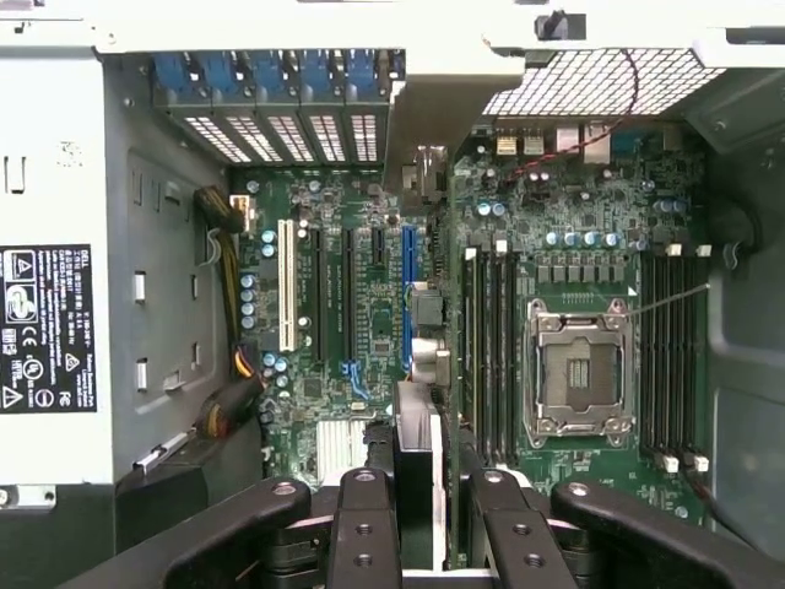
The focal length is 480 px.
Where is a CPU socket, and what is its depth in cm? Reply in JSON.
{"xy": [579, 352], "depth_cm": 33.0}
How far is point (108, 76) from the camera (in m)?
0.186
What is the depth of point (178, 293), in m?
0.250
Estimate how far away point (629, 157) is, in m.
0.330
